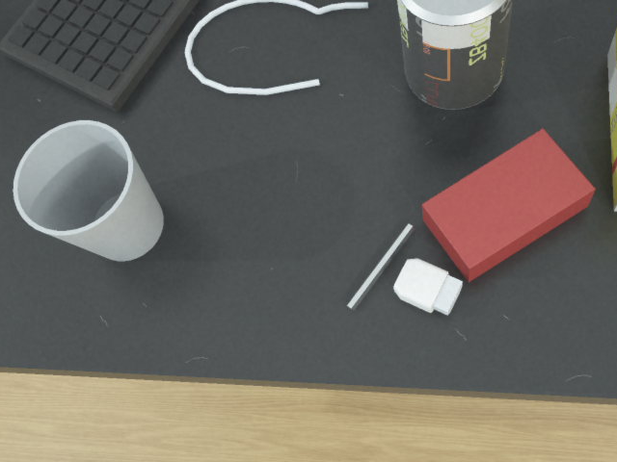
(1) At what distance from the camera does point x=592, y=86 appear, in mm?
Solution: About 537 millimeters.
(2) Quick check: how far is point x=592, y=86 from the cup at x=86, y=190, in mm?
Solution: About 377 millimeters.
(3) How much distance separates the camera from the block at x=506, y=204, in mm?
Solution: About 485 millimeters.
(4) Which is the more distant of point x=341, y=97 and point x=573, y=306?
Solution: Point x=341, y=97.
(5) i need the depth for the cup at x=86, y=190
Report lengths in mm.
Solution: About 550 millimeters.
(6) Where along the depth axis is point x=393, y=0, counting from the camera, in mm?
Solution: About 595 millimeters.
